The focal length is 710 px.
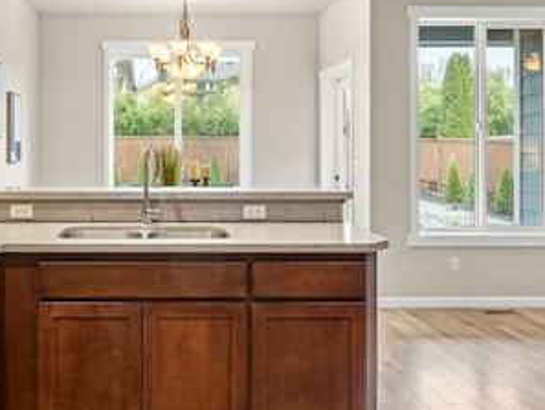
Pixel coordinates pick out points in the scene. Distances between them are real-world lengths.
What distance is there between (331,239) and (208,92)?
191 inches

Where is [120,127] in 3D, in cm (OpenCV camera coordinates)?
(-160, -81, 733)

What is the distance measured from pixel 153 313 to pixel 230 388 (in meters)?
0.41

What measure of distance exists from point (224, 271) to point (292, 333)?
352 mm

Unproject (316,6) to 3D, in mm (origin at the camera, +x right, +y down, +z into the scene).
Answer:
(426, -1945, 6949)

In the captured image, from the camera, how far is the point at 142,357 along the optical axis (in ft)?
9.00

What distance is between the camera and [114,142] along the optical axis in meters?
7.30

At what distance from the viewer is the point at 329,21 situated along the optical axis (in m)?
6.97

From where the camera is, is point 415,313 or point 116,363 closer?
point 116,363

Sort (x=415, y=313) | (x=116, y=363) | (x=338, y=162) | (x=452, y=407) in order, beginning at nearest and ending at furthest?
(x=116, y=363), (x=452, y=407), (x=415, y=313), (x=338, y=162)

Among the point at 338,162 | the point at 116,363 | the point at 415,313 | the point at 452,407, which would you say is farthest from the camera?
the point at 338,162

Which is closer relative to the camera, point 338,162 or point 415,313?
point 415,313

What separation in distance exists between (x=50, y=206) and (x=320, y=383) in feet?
4.99

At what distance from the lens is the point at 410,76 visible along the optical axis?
5.63m

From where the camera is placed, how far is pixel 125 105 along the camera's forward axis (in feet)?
24.0

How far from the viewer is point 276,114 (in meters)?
7.50

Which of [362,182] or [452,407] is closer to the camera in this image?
[452,407]

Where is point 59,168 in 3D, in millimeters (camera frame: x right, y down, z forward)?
(-2191, -375, 7155)

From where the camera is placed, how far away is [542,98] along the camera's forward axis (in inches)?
230

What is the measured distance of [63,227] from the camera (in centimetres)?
323

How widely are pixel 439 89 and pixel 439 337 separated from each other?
6.72 ft

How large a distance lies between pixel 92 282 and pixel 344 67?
422 cm

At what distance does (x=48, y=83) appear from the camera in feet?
23.2
